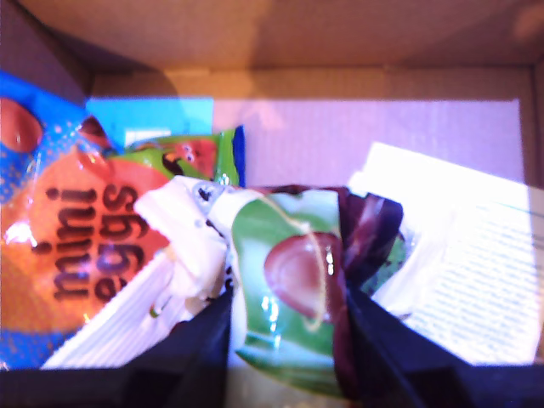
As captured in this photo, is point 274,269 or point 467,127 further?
point 467,127

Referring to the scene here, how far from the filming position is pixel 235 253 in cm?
10.4

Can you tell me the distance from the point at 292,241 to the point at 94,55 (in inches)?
5.55

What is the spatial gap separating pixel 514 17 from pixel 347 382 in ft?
0.460

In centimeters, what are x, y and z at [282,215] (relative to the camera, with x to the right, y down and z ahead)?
(0.1, 0.2, 10.4)

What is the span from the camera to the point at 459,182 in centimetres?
15.5

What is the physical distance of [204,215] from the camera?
0.115 meters

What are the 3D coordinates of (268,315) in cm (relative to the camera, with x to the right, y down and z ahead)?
(-0.2, 2.7, 9.6)

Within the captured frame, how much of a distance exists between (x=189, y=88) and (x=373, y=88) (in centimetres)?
8.5

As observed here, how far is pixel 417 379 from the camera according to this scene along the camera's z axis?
0.071m

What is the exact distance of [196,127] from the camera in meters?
0.176

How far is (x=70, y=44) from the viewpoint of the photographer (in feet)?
0.554

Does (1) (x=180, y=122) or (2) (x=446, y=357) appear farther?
(1) (x=180, y=122)

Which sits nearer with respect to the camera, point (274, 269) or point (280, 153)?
point (274, 269)

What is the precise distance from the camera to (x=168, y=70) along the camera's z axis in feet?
0.609

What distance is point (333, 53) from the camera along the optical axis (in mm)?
167

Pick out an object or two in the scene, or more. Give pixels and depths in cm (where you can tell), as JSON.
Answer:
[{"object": "white paper sheet", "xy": [458, 272]}, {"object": "crumpled green packet", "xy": [284, 280], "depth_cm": 9.7}]

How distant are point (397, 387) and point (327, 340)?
0.021 metres
